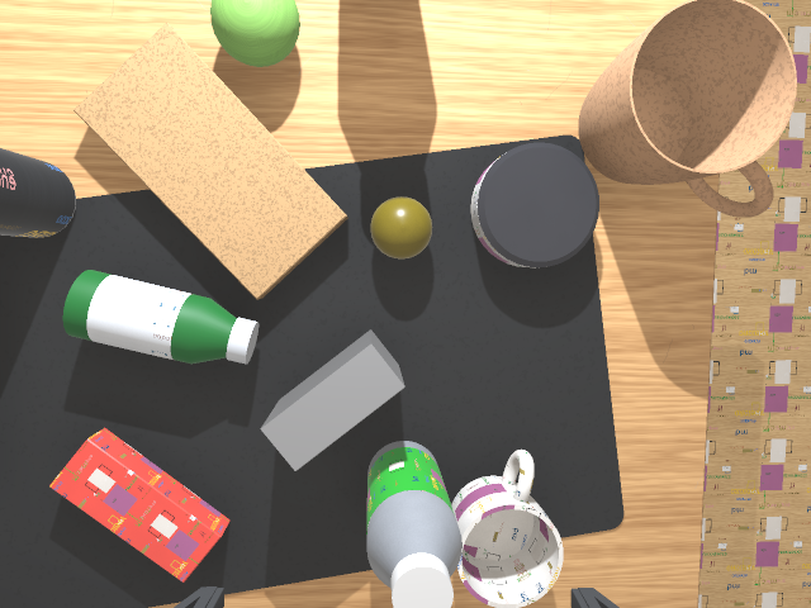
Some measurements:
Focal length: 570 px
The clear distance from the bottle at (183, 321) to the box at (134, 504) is 66 millimetres.
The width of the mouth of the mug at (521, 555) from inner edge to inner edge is 66 millimetres.
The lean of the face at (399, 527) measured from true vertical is 25 degrees.
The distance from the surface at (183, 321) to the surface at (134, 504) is 136 millimetres.
